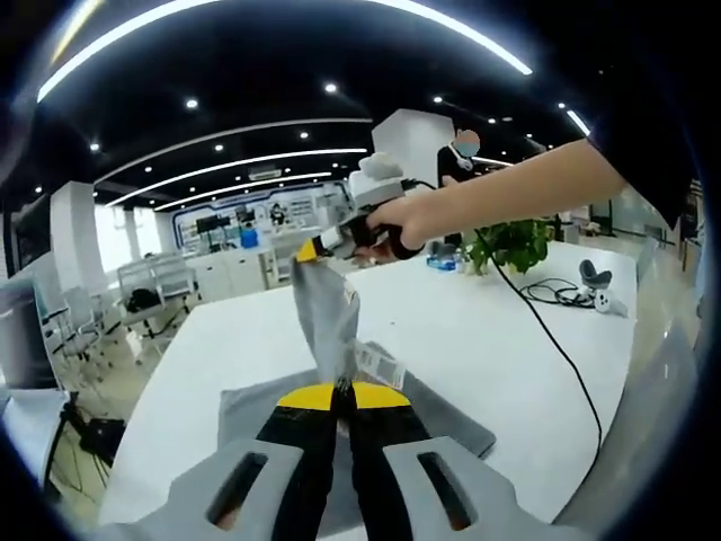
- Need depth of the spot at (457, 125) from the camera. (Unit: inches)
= 142.6
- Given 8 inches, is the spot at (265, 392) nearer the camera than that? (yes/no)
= no
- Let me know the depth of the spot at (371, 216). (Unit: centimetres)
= 29.6
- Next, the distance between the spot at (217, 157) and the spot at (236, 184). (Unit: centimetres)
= 114.7
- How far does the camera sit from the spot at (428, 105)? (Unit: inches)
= 124.8
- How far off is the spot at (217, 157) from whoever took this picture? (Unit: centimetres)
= 403.5
